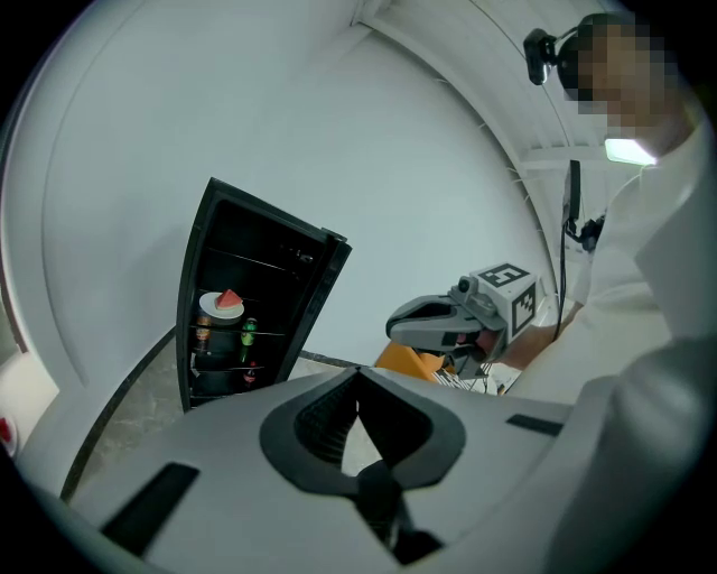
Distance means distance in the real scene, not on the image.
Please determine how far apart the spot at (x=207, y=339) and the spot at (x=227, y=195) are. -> 58.2 cm
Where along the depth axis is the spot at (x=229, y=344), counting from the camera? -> 61.1 cm
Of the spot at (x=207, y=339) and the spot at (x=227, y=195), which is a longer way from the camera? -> The spot at (x=207, y=339)
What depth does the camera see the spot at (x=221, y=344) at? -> 58.7 cm
